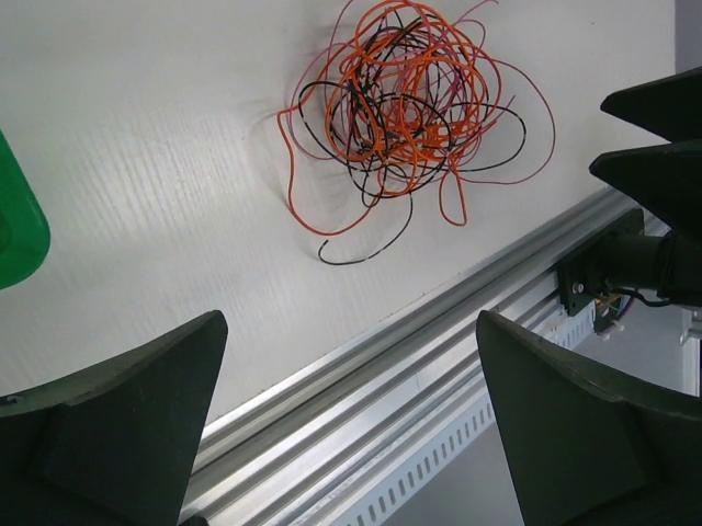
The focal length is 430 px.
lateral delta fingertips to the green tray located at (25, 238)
11.4 cm to the left.
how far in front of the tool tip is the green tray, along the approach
Around 2.2 cm.
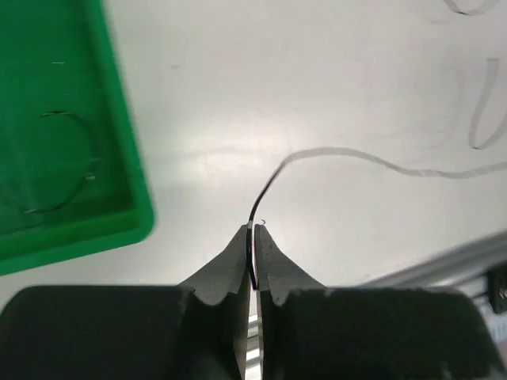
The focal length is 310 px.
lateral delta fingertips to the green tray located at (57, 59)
16.0 cm to the left.
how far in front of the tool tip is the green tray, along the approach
Around 16.3 cm.
